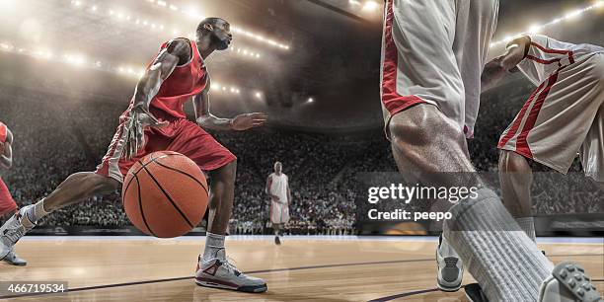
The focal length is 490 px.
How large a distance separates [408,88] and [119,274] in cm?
203

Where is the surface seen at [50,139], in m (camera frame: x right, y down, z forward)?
(-5.93, -0.27, 11.65)

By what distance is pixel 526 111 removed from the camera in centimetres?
228

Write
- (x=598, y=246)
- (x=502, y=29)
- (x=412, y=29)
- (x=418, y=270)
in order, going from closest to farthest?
(x=412, y=29)
(x=418, y=270)
(x=598, y=246)
(x=502, y=29)

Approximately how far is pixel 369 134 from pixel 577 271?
13.7m

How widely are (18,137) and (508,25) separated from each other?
10967 mm

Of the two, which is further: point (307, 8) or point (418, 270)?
point (307, 8)

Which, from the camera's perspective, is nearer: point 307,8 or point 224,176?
point 224,176

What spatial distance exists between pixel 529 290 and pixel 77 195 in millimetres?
2300

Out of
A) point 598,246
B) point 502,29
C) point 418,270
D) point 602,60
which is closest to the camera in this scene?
point 602,60

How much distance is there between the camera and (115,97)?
40.1 ft

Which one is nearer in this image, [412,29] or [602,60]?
[412,29]

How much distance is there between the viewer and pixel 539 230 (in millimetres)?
8281

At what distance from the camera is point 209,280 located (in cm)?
209

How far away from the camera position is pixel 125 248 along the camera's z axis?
5.25 meters

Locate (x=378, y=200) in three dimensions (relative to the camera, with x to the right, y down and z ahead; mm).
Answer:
(2098, 1367, 13531)

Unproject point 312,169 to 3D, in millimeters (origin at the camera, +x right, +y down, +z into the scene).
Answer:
(306, 539, 14555)

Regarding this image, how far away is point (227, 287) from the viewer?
6.66ft

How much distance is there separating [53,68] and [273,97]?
5.66 m

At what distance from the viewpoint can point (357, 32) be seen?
11.8 meters

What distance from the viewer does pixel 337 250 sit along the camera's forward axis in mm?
5129

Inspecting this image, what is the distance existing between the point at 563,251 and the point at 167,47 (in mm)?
4380

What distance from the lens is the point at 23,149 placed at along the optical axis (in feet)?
37.4
